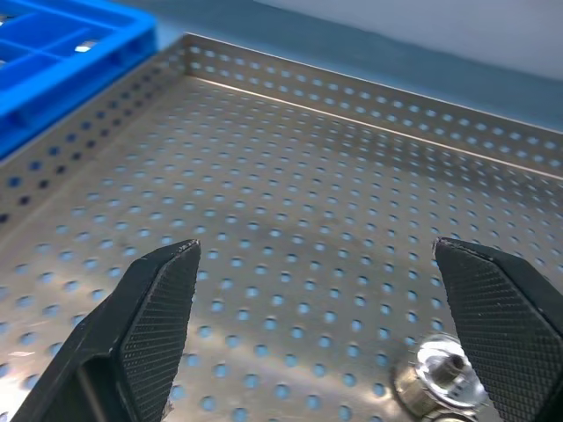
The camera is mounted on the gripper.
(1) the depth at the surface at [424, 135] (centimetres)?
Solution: about 38.5 centimetres
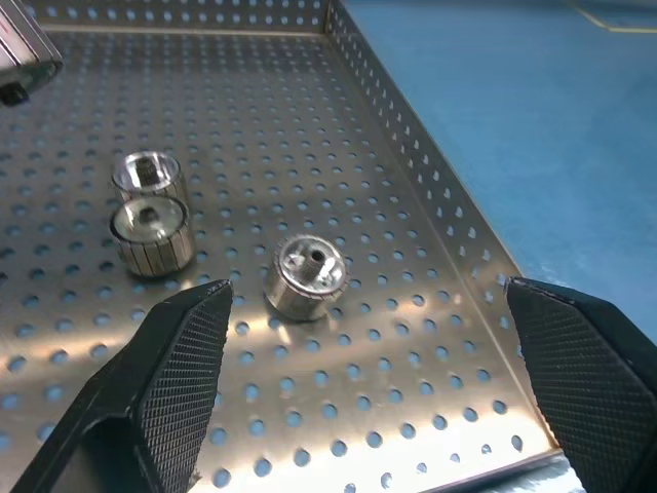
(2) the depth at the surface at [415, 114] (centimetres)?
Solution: about 31.9 centimetres
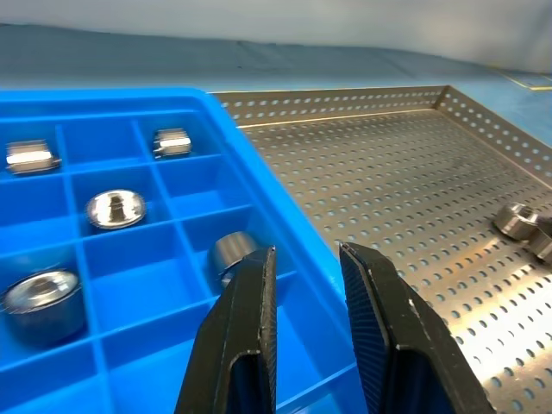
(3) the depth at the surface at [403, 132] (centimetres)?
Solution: about 48.2 centimetres
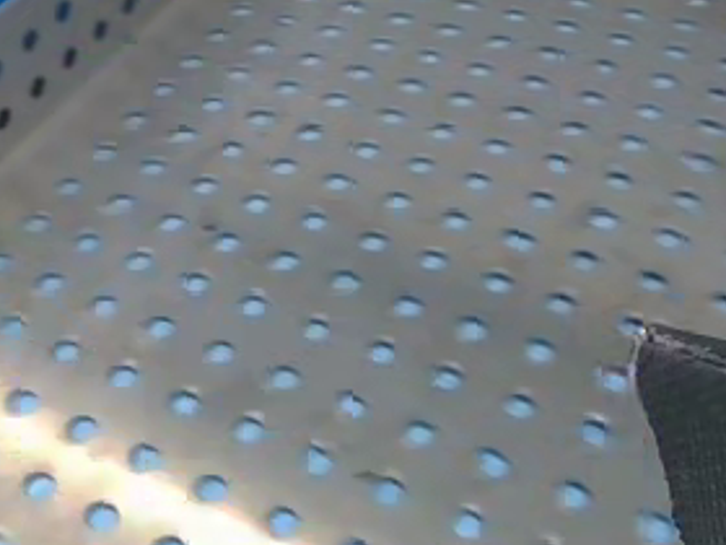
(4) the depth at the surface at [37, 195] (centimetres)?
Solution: about 27.0 centimetres
